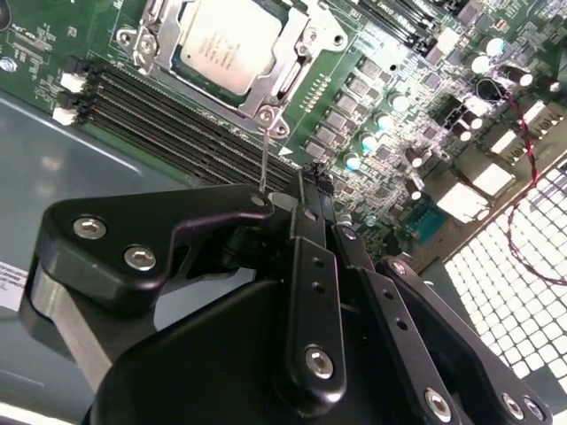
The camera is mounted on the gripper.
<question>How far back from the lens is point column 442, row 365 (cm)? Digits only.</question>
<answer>9.6</answer>
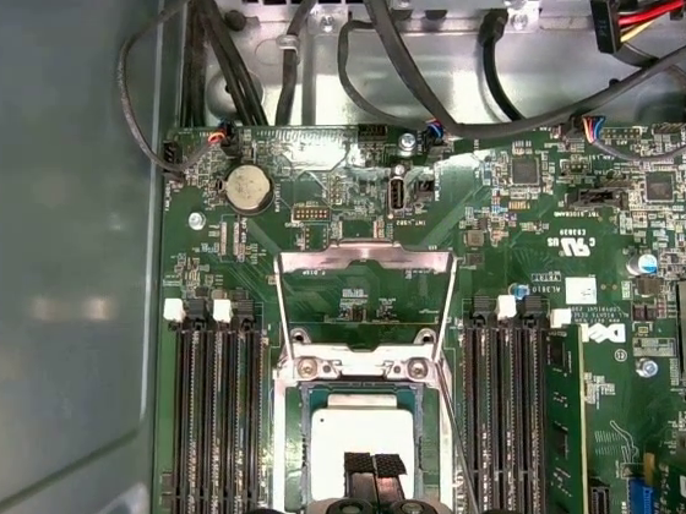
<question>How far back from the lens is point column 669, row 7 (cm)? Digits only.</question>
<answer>17.1</answer>
